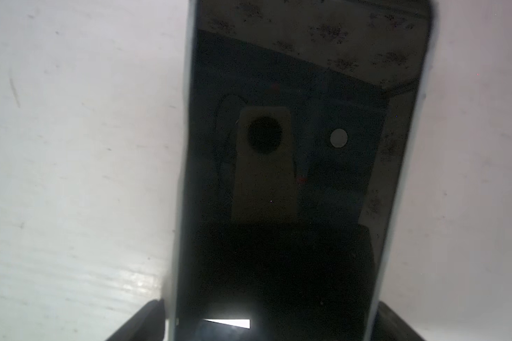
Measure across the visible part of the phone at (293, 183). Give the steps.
Real size ≈ 7.6 cm
Edges: (181, 176), (396, 191)
Size in pixels = √((396 − 181)² + (191 − 176)²) = 216 px
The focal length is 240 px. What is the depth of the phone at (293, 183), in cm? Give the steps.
Depth = focal length × real size / size in pixels = 240 × 7.6 / 216 = 8.4 cm
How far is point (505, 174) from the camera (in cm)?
8.6
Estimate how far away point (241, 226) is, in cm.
8.3
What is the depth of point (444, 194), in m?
0.088
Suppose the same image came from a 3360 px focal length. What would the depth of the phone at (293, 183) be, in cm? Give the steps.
Depth = focal length × real size / size in pixels = 3360 × 7.6 / 216 = 118.2 cm
